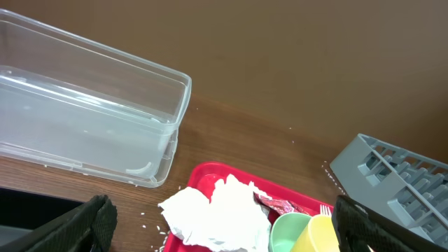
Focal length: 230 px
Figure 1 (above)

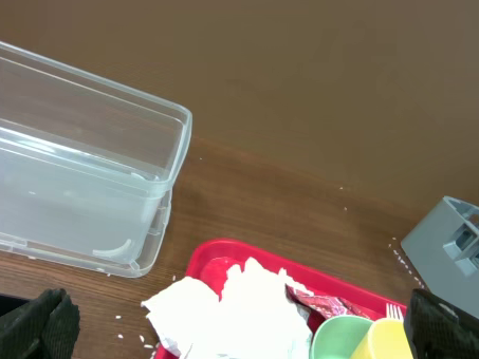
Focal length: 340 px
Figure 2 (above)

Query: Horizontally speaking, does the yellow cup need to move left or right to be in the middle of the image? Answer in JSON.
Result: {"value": "left"}
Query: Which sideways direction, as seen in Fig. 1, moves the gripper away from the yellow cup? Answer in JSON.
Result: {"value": "left"}
